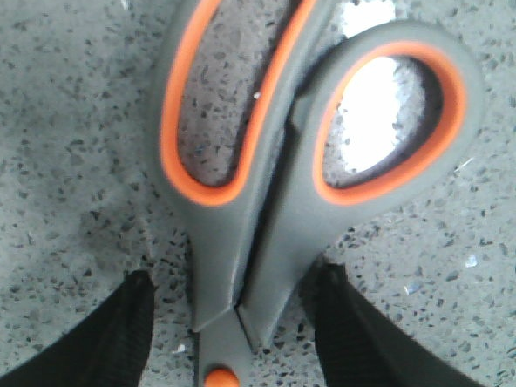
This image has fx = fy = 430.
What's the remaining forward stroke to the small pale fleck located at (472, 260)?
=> 0.9 centimeters.
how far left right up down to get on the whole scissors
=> Left by 0.0 centimeters, then down by 0.6 centimeters.
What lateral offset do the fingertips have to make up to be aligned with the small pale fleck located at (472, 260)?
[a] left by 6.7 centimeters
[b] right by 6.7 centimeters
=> b
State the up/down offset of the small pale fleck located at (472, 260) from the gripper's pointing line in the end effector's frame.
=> Up by 0.8 centimeters.
